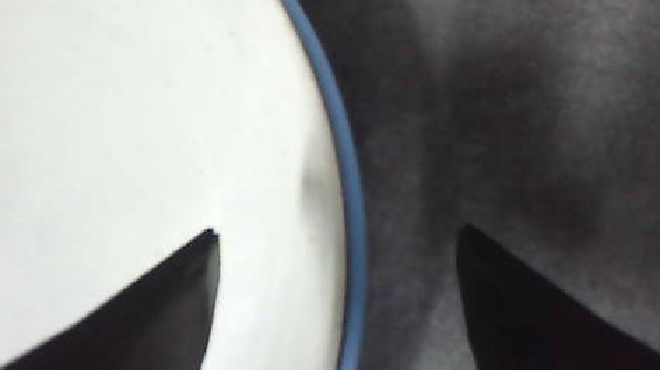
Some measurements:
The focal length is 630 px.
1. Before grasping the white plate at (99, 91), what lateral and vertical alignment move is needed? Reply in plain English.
Just 6.5 cm left and 1.1 cm up.
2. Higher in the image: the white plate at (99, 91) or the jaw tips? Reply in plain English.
The white plate at (99, 91) is higher in the image.
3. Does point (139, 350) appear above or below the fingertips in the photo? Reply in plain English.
Point (139, 350) appears below the fingertips in the photo.
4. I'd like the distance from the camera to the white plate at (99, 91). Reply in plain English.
Close to 17.2 cm.
